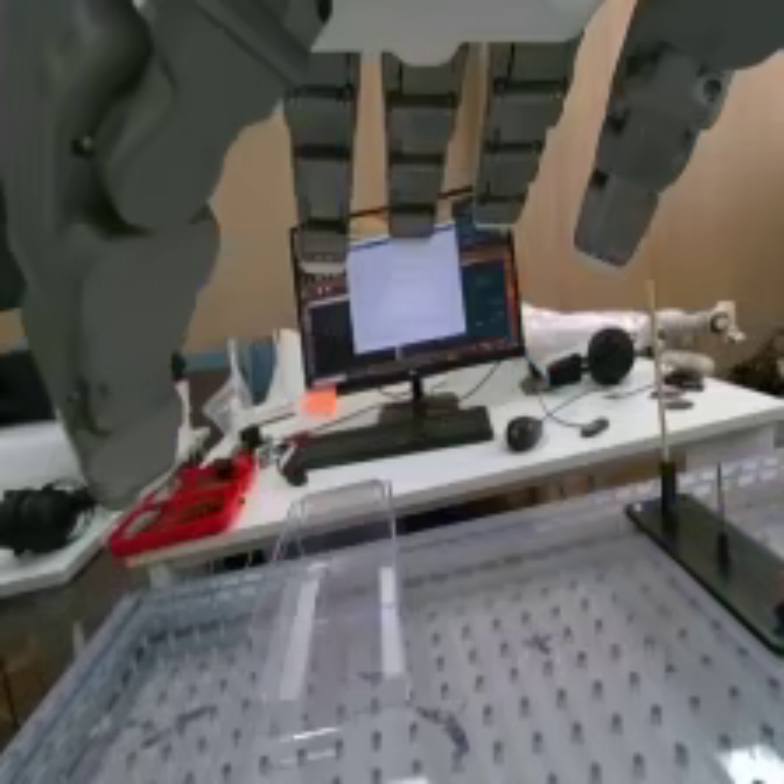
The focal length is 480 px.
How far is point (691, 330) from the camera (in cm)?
263.1
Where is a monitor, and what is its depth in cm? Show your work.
Pixel: (446, 299)
Edges: (304, 323), (515, 275)
Span in the image = sqrt((515 - 304)**2 + (323 - 275)**2) = 216 px
Physical span ~ 51.4 cm
Depth = focal length * physical span / span in the image = 480 * 51.4 / 216 = 114.2 cm
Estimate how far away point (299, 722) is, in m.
0.328
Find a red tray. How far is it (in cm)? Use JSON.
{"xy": [204, 502], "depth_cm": 88.2}
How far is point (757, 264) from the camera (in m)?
2.806
